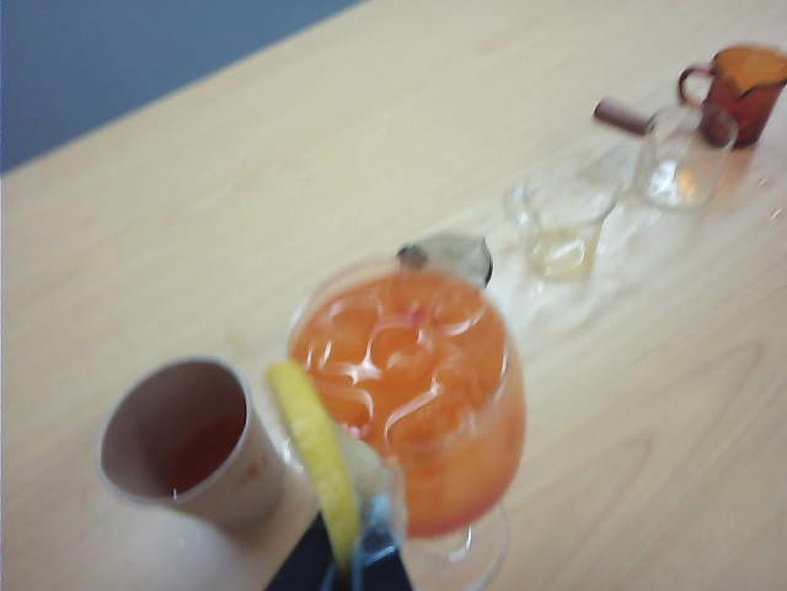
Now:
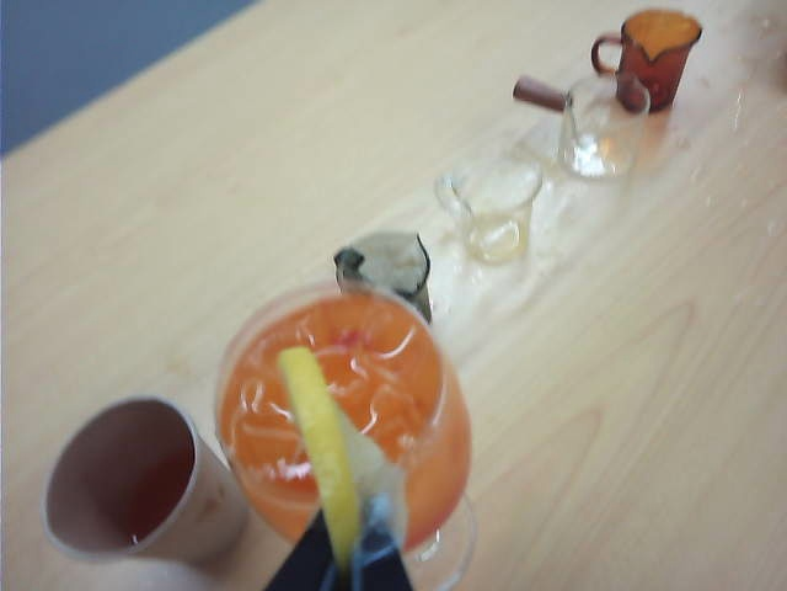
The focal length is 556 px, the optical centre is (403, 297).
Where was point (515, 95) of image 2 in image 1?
[596, 115]
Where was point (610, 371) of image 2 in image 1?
[666, 401]
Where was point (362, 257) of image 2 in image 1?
[425, 255]
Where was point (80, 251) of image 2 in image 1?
[158, 222]
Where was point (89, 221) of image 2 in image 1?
[169, 194]
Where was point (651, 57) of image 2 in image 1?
[740, 92]
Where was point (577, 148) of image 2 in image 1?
[654, 174]
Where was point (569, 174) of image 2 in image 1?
[643, 199]
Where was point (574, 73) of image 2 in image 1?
[659, 100]
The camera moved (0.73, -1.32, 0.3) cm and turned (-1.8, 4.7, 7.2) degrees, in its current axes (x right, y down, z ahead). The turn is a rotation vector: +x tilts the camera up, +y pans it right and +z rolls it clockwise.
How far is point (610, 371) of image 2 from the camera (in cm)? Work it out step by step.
Match in image 1: (666, 401)
Lens distortion: small
Without the rotation = (666, 401) rotated by (1.8, -4.7, -7.2) degrees = (621, 350)
Disparity in y = 350 - 371 = -21 px
Pixels from centre = 350 - 297 = 53 px
Depth = (focal length * move down - pixels from centre * move ahead) / disparity = (556 * (-1.32) - 53 * 0.3) / (-21) = (-733.92 - 15.9) / (-21) = -749.82 / (-21) = 35.7 cm
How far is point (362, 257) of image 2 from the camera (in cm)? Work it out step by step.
Match in image 1: (425, 255)
Lens distortion: small
Without the rotation = (425, 255) rotated by (1.8, -4.7, -7.2) degrees = (373, 238)
Disparity in y = 238 - 257 = -19 px
Pixels from centre = 238 - 297 = -59 px
Depth = (focal length * move down - pixels from centre * move ahead) / disparity = (556 * (-1.32) - (-59) * 0.3) / (-19) = (-733.92 - (-17.7)) / (-19) = -716.22 / (-19) = 37.7 cm
